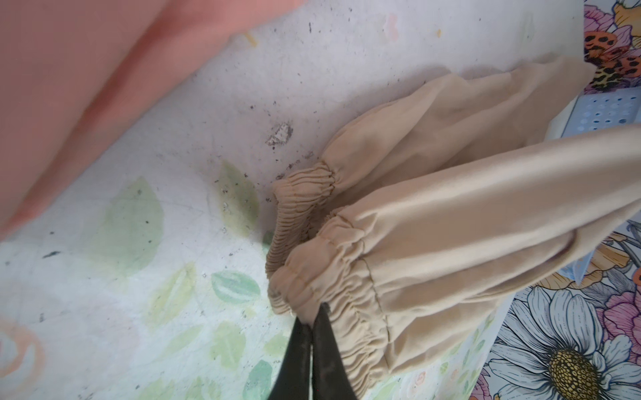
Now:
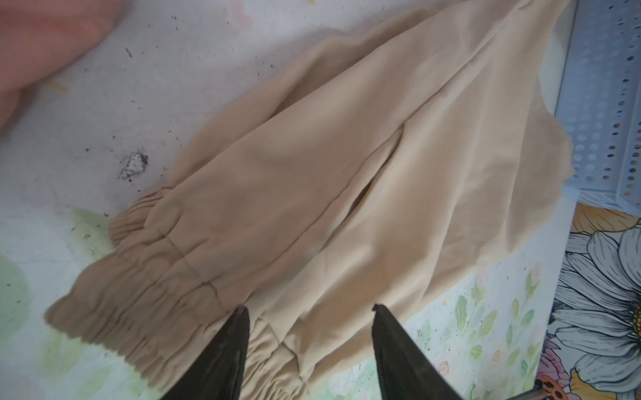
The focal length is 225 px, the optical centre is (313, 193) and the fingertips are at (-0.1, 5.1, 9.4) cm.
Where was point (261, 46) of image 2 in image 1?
[397, 60]
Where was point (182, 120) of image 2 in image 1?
[326, 105]
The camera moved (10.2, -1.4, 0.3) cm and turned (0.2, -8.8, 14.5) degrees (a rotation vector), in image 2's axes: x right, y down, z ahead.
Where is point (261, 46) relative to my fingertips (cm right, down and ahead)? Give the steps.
Same point in image 1: (397, 60)
Lens distortion: small
Without the rotation = (397, 60) rotated by (-0.2, 8.8, -14.5) degrees = (399, 31)
Disparity in x = 399 − 261 = 138 px
Pixels from centre = 399 − 313 = 86 px
Depth = (focal length × move right − pixels from centre × move ahead) / disparity = (225 × 10.2 − 86 × 0.3) / 138 = (2295 − 25.8) / 138 = 2269.2 / 138 = 16.4 cm
Right of the camera ≈ -3.8 cm
Down from the camera ≈ -10.0 cm
Offset = (right, down, depth) − fingertips = (-3.8, -10.0, 16.4) − (-0.1, 5.1, 9.4) = (-3.7, -15.1, 7.0) cm
Would closing now pinch that exact spot? no
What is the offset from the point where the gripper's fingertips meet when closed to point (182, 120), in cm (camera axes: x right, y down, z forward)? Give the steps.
Same point in image 1: (326, 105)
Lens distortion: small
Without the rotation = (326, 105) rotated by (-0.2, 8.8, -14.5) degrees = (338, 100)
Disparity in x = 338 − 182 = 156 px
Pixels from centre = 338 − 313 = 25 px
Depth = (focal length × move right − pixels from centre × move ahead) / disparity = (225 × 10.2 − 25 × 0.3) / 156 = (2295 − 7.5) / 156 = 2287.5 / 156 = 14.7 cm
Right of the camera ≈ -8.5 cm
Down from the camera ≈ -4.5 cm
Offset = (right, down, depth) − fingertips = (-8.5, -4.5, 14.7) − (-0.1, 5.1, 9.4) = (-8.4, -9.6, 5.3) cm
Would closing now pinch that exact spot? no
